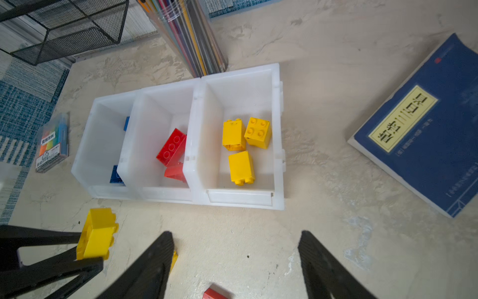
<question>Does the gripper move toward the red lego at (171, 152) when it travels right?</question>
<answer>no</answer>
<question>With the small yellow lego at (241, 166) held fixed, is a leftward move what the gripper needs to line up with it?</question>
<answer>no</answer>
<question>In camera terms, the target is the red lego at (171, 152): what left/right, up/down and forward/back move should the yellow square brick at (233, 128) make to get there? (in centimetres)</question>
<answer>11.6 left, then 3.7 down, then 4.4 forward</answer>
